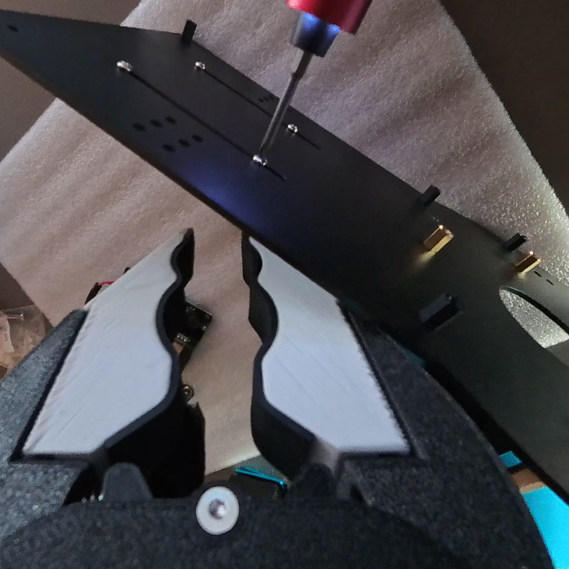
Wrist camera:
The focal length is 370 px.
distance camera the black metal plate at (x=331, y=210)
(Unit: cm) about 12.0cm
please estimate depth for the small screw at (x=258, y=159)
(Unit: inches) about 4.6in
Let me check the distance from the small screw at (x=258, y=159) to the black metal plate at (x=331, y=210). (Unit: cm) about 2.8cm
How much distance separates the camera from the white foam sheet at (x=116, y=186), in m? about 0.222m
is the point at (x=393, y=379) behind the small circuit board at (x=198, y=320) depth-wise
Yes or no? no
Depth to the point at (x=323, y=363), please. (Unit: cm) about 8.3cm
